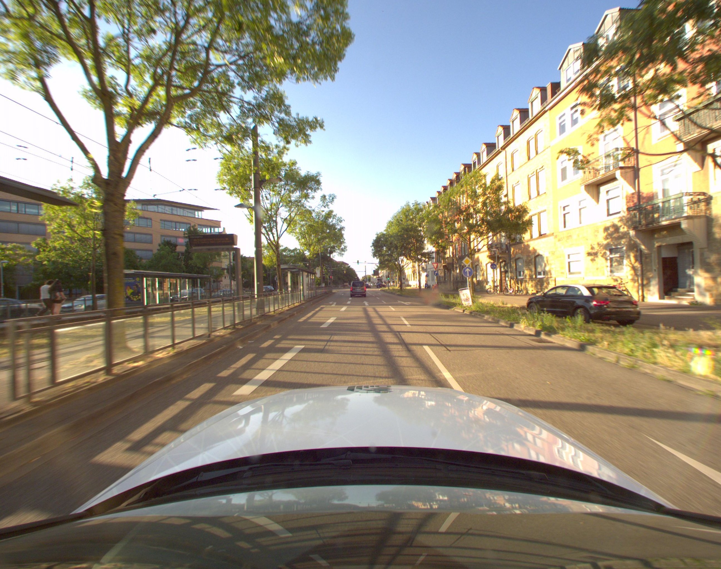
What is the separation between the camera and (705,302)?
40.9 feet

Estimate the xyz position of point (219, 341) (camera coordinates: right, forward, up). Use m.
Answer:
(-3.63, 6.72, -1.45)

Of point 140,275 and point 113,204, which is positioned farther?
point 140,275

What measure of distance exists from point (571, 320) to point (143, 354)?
1081 cm

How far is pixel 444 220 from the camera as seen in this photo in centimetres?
1543

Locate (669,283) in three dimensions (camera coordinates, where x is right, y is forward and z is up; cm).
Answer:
(1617, 1437, -4)

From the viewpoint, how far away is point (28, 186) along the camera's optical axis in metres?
3.13

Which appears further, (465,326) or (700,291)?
(700,291)

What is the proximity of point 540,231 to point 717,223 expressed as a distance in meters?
11.4

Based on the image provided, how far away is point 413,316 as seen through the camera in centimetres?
1276

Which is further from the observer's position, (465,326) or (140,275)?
(140,275)

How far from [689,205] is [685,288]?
165 inches

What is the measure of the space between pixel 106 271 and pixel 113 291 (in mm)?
367

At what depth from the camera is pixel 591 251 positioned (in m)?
18.3

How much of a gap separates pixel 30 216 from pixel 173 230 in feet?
68.3

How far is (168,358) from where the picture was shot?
5.00 metres

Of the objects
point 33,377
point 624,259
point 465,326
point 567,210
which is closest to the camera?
point 33,377

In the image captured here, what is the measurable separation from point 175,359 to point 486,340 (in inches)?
283

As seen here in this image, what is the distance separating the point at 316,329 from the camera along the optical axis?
30.0 feet

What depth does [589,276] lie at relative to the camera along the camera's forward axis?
18517 millimetres

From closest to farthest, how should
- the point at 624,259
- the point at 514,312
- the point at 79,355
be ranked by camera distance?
the point at 79,355 < the point at 514,312 < the point at 624,259

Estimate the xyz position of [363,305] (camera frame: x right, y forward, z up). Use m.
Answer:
(-0.15, 19.90, -1.62)

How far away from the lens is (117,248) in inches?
194
